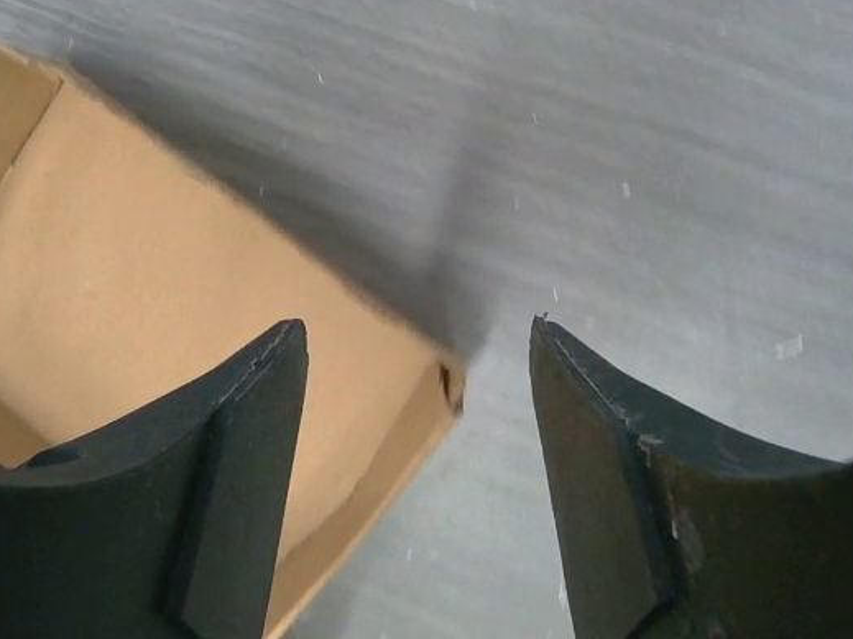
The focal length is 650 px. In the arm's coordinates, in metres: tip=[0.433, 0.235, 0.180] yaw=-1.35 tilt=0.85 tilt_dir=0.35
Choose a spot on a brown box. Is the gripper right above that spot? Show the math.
Brown box: pixel (86, 273)
Where the gripper would land: (466, 279)
Offset right in the picture ≈ -0.203 m
Offset up in the picture ≈ 0.000 m
Picture right, in the arm's axes = (cos(yaw), sin(yaw)) = (cos(-1.35), sin(-1.35)) = (0.219, -0.976)
Picture up, in the arm's axes = (-sin(yaw), cos(yaw)) = (0.976, 0.219)
Move = offset right · picture right + offset up · picture up = -0.203 · (0.219, -0.976) + 0.000 · (0.976, 0.219) = (-0.044, 0.198) m
New position = tip + move = (0.433, 0.235) + (-0.044, 0.198) = (0.389, 0.433) m
Length of the move = √((-0.044)² + 0.198²) = 0.203 m
Lined up (within 0.02 m)? 0.203 ≥ 0.02, so no
